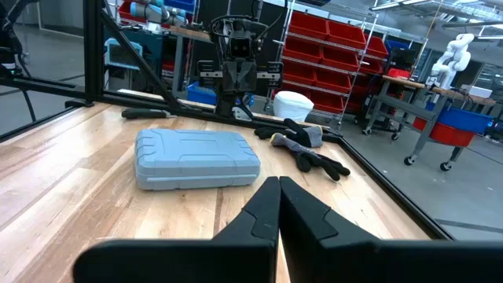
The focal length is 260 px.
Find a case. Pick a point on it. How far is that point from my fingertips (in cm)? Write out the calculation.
Where the fingertips would meet: at (278, 185), depth: about 10.9 cm
Case: at (196, 159), depth: about 37.9 cm
Forward = object depth - fingertip depth = 37.9 - 10.9 = 27.0 cm
Right of the fingertips: about -9.5 cm
Down from the fingertips: about 0.7 cm
Straight-line distance = sqrt(forward^2 + right^2 + down^2) = sqrt(27.0^2 + (-9.5)^2 + 0.7^2) = 28.6 cm
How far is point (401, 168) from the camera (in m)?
2.838
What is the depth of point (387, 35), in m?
4.047
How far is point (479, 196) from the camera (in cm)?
257.0
